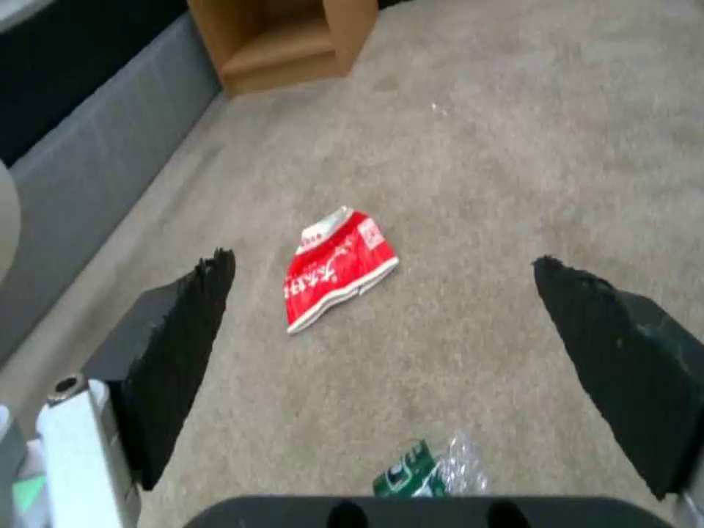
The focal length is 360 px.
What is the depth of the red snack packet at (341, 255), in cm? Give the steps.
Physical size ≈ 15.2 cm
Endpoints: (284, 290), (380, 233)
Size in the image = √((380 − 284)² + (290 − 233)²) = 112 px
Depth = focal length × physical size ÷ size in the image = 360 × 15.2 ÷ 112 = 48.9 cm
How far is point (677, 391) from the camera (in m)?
0.072
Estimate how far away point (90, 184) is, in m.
0.785
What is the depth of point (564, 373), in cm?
35.8
